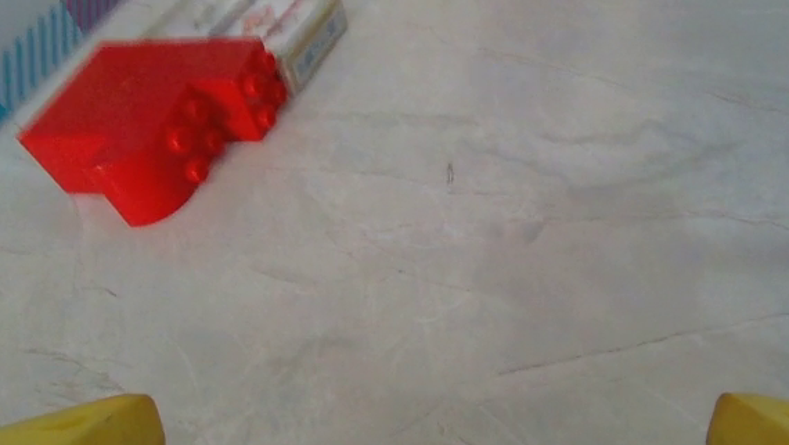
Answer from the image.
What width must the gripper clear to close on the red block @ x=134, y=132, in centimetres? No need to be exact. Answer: 9 centimetres
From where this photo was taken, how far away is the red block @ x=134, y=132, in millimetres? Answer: 195 millimetres
